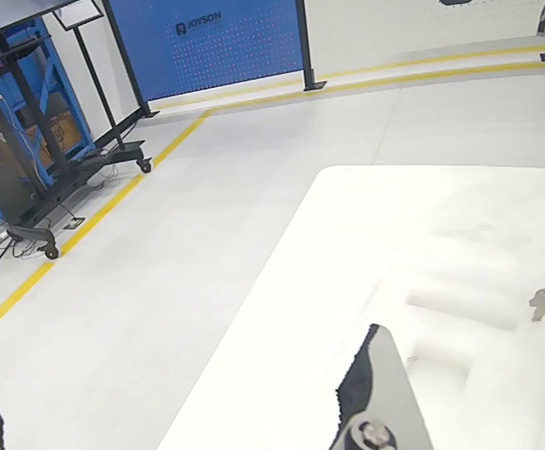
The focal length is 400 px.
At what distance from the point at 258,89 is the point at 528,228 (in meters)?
3.276

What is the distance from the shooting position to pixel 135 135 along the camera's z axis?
343.0 cm

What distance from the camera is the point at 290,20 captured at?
312.5 centimetres

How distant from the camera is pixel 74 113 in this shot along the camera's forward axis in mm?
2969

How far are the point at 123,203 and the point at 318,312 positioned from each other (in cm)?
207.6

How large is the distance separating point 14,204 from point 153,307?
122.3 cm

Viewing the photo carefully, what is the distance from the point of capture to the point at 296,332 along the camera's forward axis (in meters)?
0.483

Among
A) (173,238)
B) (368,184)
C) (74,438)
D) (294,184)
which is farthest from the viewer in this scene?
(294,184)

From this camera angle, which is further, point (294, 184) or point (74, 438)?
point (294, 184)

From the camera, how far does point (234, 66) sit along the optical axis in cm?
341.0

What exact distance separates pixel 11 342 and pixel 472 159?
2.145m

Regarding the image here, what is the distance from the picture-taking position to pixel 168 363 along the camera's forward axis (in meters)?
1.206

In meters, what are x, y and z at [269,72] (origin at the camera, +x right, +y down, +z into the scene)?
(-0.042, -1.154, 3.362)

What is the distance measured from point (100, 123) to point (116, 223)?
153.4cm

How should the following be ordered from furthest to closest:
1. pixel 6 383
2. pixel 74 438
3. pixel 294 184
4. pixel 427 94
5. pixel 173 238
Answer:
pixel 427 94
pixel 294 184
pixel 173 238
pixel 6 383
pixel 74 438

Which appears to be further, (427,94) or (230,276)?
(427,94)

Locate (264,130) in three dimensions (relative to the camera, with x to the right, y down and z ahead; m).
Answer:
(-0.063, -0.620, 2.845)

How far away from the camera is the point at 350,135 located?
8.123 ft

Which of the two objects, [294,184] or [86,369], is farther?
[294,184]

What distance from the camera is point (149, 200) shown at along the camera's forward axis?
2282mm

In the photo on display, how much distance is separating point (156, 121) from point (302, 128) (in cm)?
155.2

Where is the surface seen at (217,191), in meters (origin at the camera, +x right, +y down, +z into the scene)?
(-0.298, -0.184, 2.217)

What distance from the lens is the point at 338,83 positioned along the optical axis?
10.826 ft
